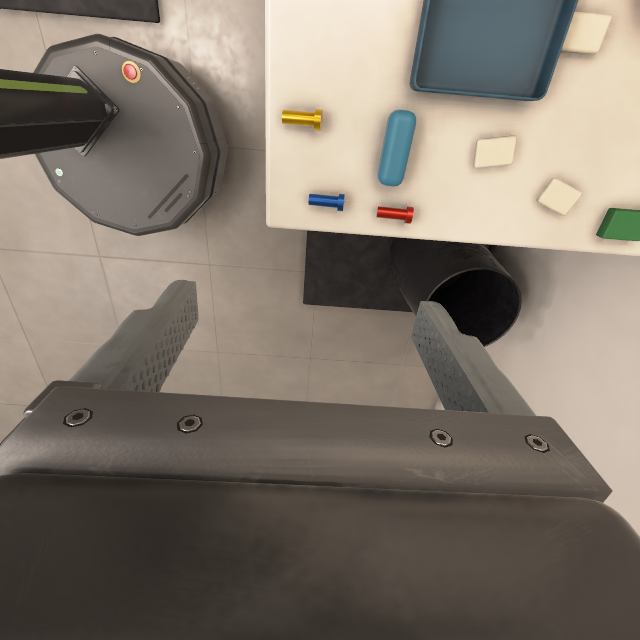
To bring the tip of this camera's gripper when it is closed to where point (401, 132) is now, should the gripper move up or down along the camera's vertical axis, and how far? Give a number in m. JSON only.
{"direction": "up", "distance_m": 0.228}

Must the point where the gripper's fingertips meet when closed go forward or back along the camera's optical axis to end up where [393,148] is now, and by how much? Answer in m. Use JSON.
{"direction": "forward", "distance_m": 0.283}

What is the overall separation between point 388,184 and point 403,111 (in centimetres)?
8.5

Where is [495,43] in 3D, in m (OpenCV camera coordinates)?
(0.208, -0.327, 0.417)

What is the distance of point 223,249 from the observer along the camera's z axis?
56.46 inches

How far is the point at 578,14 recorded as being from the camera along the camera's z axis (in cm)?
39.7

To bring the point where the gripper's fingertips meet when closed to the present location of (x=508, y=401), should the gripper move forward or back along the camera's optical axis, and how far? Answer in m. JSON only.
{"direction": "back", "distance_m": 0.060}

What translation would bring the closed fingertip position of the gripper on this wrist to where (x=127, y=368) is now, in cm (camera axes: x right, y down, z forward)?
(-5.0, 1.8, -6.4)

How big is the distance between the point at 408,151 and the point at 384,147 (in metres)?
0.031

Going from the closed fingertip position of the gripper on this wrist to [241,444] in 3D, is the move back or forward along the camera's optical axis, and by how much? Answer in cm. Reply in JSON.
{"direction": "back", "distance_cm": 9.8}

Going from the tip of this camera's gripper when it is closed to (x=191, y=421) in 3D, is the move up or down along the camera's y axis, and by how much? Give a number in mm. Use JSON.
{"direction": "down", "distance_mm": 24}

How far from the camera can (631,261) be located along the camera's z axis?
0.771 meters

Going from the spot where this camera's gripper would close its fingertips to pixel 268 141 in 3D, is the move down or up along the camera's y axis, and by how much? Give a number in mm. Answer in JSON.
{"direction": "up", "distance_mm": 237}

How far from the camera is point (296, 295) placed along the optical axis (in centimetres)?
153.7

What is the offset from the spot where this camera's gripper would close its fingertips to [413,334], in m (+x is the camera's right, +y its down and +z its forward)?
(0.049, 0.011, 0.003)

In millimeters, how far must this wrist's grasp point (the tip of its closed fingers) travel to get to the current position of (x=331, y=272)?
1305

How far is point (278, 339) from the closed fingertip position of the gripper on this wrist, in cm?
150.9

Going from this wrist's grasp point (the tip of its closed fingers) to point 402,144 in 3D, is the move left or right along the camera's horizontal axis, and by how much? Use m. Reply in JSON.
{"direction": "right", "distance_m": 0.109}

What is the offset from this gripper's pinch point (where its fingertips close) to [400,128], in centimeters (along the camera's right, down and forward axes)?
(10.5, -23.2, 27.2)
